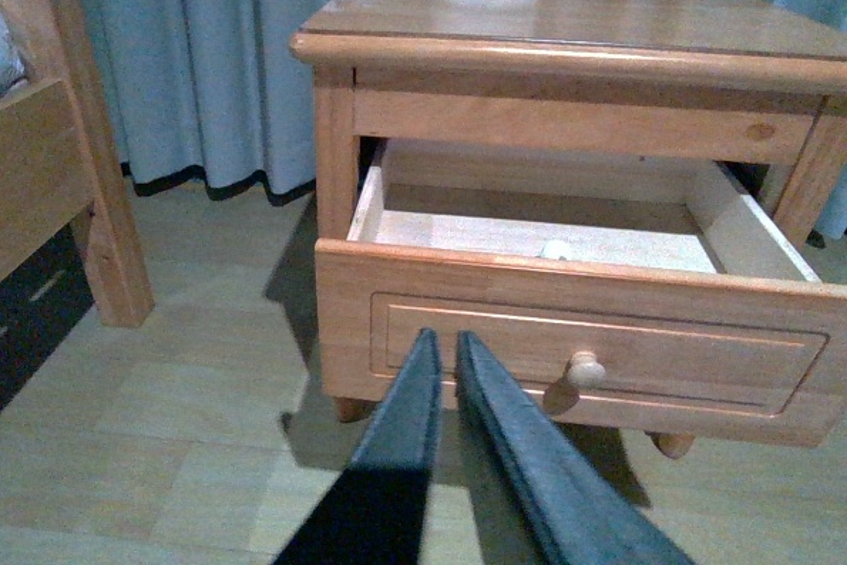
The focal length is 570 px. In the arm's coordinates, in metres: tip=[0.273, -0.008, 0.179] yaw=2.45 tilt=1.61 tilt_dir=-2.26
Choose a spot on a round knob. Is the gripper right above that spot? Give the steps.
Round knob: pixel (587, 369)
Where the gripper would land: below the picture
Gap right in the picture ≈ 0.130 m
Gap up in the picture ≈ 0.214 m
Picture right, in the arm's axes = (cos(yaw), sin(yaw)) = (cos(2.45), sin(2.45)) = (-0.770, 0.638)
Picture up, in the arm's axes = (-sin(yaw), cos(yaw)) = (-0.638, -0.770)
Move = gap right · picture right + gap up · picture up = 0.130 · (-0.770, 0.638) + 0.214 · (-0.638, -0.770) = (-0.237, -0.082) m
New position = tip + move = (0.273, -0.008) + (-0.237, -0.082) = (0.036, -0.090) m
Distance to move = √((-0.237)² + (-0.082)²) = 0.251 m
Lined up (within 0.02 m)? 0.251 ≥ 0.02, so no
